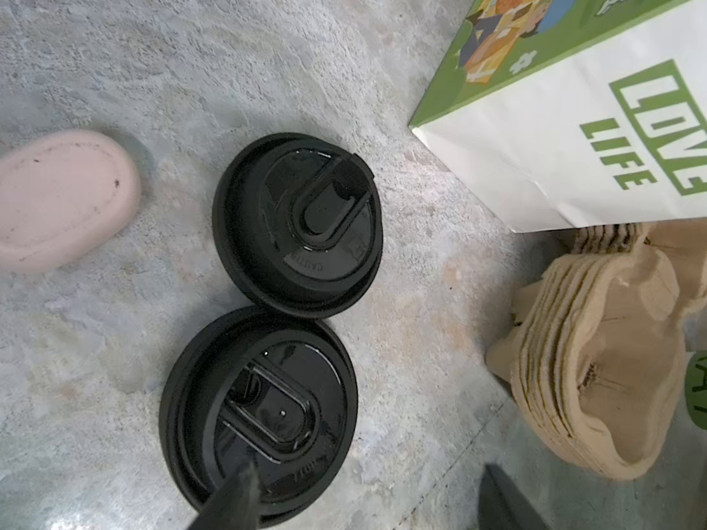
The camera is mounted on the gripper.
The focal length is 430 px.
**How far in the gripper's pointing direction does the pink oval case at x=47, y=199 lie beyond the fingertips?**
7.9 cm

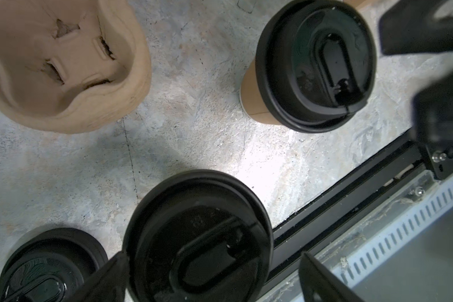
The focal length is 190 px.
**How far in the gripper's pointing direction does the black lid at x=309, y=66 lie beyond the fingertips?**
6.9 cm

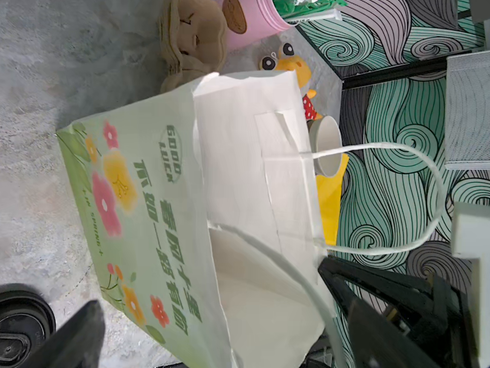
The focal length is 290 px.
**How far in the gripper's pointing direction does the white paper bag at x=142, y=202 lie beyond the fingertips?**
11.0 cm

